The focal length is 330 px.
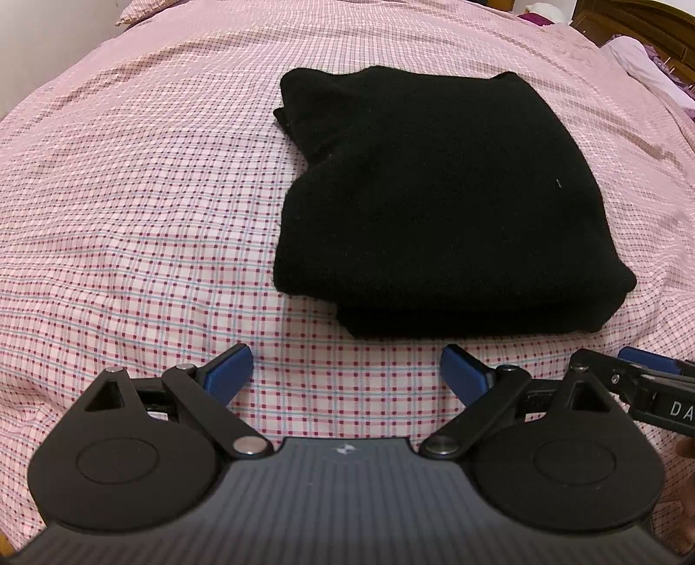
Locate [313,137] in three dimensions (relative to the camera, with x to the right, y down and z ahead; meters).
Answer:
(-0.023, -0.088, 0.199)

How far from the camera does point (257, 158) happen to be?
215mm

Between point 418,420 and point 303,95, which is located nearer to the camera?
point 418,420

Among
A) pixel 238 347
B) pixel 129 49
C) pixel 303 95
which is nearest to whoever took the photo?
pixel 238 347

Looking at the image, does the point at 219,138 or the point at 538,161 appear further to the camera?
the point at 219,138

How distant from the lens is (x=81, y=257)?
0.521ft

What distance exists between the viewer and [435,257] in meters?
0.147

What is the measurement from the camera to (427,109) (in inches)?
7.70

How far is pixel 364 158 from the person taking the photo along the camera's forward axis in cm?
16.7

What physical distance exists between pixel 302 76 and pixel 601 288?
25.7 cm

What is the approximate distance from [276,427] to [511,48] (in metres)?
0.846

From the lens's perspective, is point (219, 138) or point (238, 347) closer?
point (238, 347)

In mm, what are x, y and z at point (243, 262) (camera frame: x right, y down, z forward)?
(-57, -6, 170)

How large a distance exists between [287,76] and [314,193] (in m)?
0.145

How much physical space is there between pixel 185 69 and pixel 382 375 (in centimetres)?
41.0

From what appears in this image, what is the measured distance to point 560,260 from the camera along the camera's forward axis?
0.498ft

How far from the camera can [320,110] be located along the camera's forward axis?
0.676 ft

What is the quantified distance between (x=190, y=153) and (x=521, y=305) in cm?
24.2

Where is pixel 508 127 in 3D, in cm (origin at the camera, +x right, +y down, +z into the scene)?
(11.3, -10.3, 19.3)

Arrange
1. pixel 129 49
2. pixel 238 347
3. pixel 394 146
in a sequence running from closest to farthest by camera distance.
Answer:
1. pixel 238 347
2. pixel 394 146
3. pixel 129 49

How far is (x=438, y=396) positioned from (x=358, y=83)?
0.729 feet

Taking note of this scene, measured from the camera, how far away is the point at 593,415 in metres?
0.057

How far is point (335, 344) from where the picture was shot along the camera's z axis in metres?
0.154
